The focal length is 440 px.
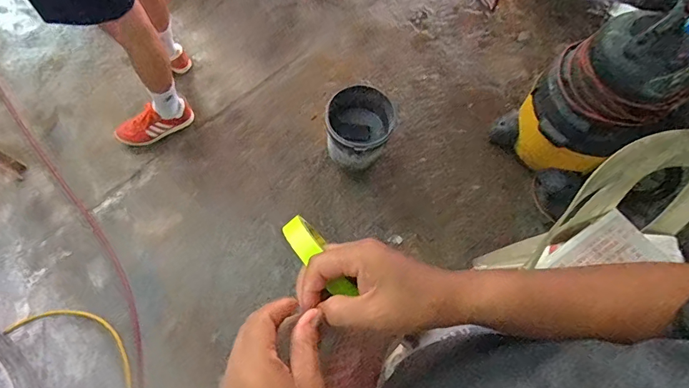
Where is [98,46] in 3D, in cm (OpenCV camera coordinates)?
(-104.5, -62.5, 179.9)

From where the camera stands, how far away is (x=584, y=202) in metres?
1.060

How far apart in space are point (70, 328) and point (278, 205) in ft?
2.671

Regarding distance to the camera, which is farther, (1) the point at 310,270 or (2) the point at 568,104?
(2) the point at 568,104

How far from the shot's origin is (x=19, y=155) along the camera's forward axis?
62.25 inches

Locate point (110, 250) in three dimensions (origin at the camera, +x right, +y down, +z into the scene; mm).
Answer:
(-824, 198, 1472)

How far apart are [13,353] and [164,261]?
528mm

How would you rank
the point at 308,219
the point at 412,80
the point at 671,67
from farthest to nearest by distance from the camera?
1. the point at 412,80
2. the point at 308,219
3. the point at 671,67

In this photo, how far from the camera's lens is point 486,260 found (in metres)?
1.420

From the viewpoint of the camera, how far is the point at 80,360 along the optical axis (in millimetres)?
1353

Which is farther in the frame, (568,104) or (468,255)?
(468,255)

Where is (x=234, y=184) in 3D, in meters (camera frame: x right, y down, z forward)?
(-0.417, -0.037, 1.621)

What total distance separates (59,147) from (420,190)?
4.504 feet

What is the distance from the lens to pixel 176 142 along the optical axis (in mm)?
1646

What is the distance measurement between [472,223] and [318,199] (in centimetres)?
57.2

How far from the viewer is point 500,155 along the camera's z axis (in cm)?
171.0

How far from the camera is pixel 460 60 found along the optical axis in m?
1.892

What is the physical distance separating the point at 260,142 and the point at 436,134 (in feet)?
2.226

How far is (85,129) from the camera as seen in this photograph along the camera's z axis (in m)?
1.659

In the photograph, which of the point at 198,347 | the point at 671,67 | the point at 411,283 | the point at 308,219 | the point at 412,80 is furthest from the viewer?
the point at 412,80

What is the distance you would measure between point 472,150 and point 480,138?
58 millimetres

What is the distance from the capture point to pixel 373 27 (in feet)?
6.020

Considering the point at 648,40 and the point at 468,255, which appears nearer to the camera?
the point at 648,40
